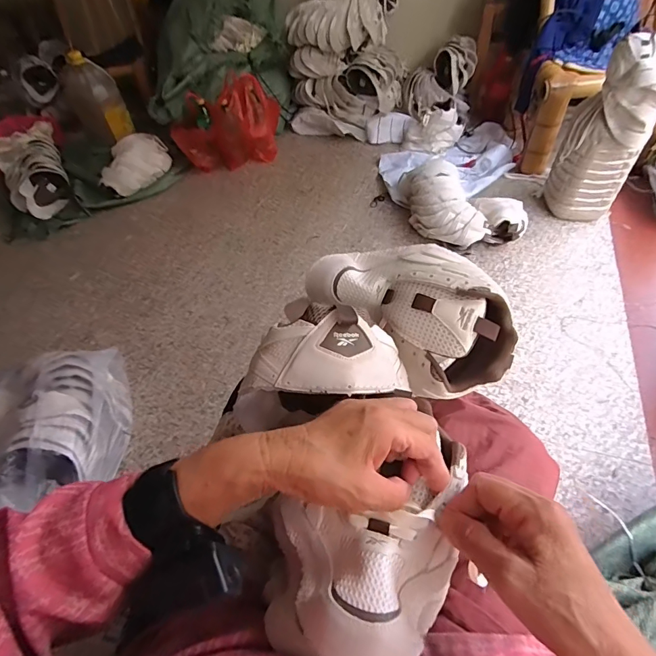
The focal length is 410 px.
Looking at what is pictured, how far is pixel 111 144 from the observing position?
1.567 m

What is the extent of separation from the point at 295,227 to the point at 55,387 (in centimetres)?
82.7

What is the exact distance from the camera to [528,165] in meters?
1.444

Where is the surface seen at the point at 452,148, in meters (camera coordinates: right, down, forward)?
(0.476, -0.685, 1.565)

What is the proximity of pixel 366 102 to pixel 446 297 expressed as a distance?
162.9cm

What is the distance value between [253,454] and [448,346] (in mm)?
203

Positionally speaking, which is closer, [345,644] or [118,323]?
[345,644]

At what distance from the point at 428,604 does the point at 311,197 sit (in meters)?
1.347

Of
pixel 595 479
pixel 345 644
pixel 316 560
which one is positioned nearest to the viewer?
pixel 345 644

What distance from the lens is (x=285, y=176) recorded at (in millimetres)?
1570

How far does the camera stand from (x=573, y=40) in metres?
1.378

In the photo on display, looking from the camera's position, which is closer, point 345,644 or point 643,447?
point 345,644

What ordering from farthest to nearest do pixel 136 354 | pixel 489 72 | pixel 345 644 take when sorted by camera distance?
pixel 489 72, pixel 136 354, pixel 345 644

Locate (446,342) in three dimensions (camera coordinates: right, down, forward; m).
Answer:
(0.108, 0.013, 0.373)

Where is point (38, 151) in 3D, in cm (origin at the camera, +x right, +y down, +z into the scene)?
(-101.1, -61.6, 143.5)

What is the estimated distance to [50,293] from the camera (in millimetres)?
1214

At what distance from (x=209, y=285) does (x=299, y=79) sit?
3.715 ft

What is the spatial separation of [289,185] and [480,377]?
50.97 inches

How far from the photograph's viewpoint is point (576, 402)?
90.5 cm

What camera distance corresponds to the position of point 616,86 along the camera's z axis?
102.8 centimetres

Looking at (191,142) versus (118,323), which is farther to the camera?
(191,142)

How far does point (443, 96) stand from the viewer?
1.627 m

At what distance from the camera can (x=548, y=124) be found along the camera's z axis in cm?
133.5
